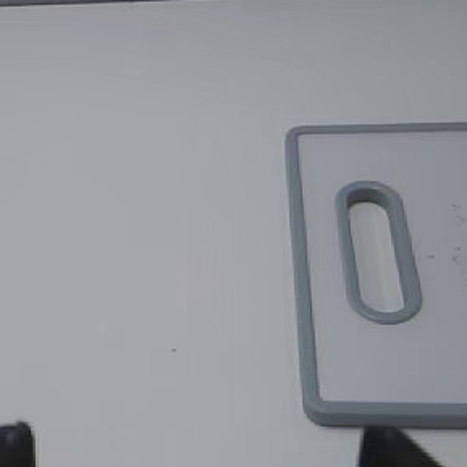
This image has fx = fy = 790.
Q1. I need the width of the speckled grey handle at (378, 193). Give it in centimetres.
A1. 4.1 cm

